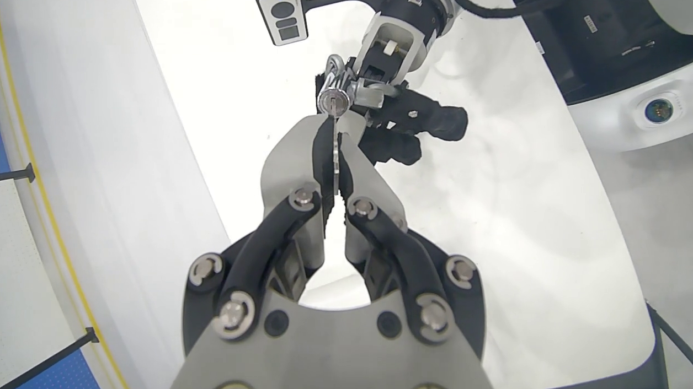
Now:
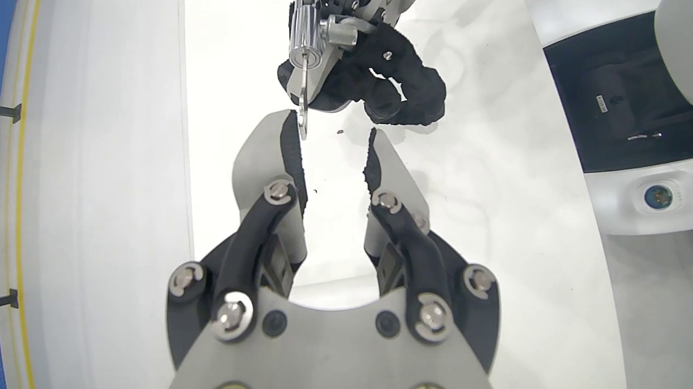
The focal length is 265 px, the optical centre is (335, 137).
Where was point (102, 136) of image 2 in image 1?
[117, 171]
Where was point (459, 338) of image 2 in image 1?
on the gripper
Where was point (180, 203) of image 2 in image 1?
[211, 212]
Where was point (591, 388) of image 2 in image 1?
[614, 309]
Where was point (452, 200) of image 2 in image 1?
[459, 176]
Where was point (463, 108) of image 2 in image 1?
[452, 88]
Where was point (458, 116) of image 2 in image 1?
[449, 96]
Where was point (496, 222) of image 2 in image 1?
[504, 187]
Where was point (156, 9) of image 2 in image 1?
[121, 33]
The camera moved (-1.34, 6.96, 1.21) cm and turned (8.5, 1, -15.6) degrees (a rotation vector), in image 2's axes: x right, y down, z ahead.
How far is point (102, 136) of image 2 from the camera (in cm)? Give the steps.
Match in image 1: (117, 171)
Lens distortion: too large to triangulate
Estimated depth: about 152.8 cm
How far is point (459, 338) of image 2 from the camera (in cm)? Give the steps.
Match in image 1: it moves with the camera, so can't triangulate
Estimated depth: about 5.5 cm
